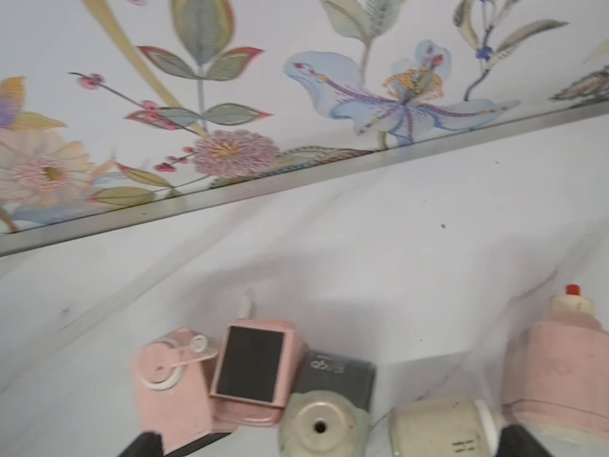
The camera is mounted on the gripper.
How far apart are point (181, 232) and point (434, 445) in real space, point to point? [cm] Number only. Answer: 29.5
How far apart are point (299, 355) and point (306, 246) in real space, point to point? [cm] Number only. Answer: 11.7
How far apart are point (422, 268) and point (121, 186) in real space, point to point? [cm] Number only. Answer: 30.9
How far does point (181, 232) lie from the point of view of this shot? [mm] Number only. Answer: 420
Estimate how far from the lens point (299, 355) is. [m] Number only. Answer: 0.296
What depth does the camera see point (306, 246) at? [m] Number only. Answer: 0.388
